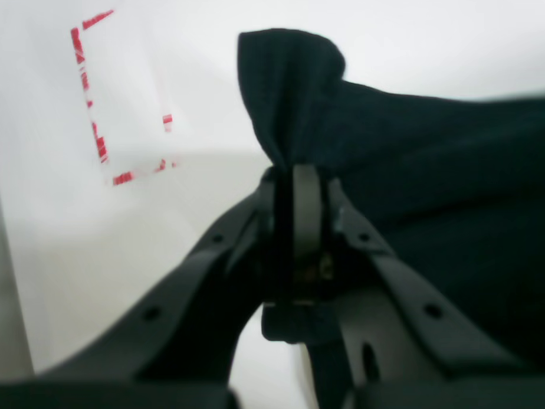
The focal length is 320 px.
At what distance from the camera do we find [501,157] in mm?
166

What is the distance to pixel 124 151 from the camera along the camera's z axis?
302mm

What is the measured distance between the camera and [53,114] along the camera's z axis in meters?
0.337

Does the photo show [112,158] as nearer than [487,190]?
No

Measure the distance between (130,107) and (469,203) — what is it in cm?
28.6

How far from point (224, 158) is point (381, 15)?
154 mm

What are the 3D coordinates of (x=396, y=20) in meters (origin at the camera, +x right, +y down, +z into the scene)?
(0.083, -0.123, 0.208)

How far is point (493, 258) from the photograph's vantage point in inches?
6.59

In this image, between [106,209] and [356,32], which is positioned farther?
[106,209]

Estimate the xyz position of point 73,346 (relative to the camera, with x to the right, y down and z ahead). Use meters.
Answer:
(-0.192, 0.138, 0.323)

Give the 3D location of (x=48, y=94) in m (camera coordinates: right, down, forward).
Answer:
(-0.227, -0.111, 0.341)

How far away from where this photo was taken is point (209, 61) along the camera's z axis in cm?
27.1

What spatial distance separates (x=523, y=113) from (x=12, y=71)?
469mm

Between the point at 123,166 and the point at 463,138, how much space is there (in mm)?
275

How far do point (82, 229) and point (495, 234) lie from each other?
33.9cm

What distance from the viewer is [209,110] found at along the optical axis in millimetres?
271

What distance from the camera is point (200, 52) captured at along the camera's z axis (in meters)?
0.275

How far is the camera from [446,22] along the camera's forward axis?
19.6cm

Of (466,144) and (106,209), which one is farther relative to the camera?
(106,209)

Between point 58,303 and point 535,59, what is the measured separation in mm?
435

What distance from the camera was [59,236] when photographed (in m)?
0.328
